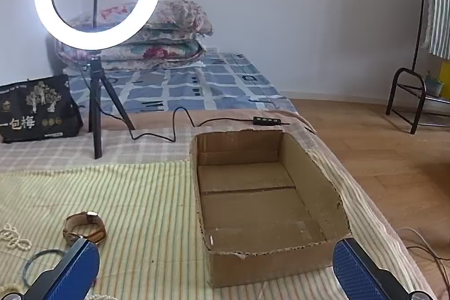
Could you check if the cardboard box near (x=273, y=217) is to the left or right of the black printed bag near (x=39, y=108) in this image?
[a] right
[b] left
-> [a] right
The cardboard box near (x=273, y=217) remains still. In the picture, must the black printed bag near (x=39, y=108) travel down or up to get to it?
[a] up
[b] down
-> [b] down
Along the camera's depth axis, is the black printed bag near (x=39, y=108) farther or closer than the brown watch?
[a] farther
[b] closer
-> [a] farther
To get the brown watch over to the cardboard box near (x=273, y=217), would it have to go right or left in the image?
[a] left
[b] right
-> [b] right
